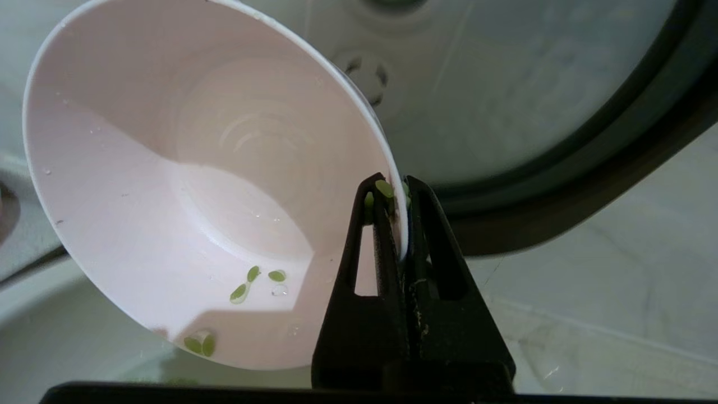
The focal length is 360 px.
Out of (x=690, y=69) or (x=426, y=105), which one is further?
(x=426, y=105)

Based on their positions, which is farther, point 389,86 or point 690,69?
point 389,86

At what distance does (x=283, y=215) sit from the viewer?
0.199 meters

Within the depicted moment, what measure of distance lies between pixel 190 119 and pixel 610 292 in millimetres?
489

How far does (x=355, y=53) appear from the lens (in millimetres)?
184

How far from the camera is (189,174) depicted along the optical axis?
19.5 centimetres

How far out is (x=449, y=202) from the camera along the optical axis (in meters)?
0.220

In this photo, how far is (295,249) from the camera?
0.673 feet

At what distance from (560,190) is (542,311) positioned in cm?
34.6

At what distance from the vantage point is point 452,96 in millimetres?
184

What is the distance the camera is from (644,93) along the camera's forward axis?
14.7 cm

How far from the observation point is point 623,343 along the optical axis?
1.524 feet

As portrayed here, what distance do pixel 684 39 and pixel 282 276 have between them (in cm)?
20.8

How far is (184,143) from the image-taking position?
0.611 feet

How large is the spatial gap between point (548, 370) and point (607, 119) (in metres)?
0.396

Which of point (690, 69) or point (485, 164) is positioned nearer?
point (690, 69)

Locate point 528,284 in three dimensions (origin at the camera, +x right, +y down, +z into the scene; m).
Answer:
(0.210, 0.102, 0.451)

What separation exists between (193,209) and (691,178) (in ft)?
1.459

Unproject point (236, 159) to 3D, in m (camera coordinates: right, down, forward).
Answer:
(-0.065, -0.023, 0.189)

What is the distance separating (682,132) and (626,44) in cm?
4.2

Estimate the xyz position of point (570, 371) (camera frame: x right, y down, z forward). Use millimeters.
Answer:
(263, 211, 450)
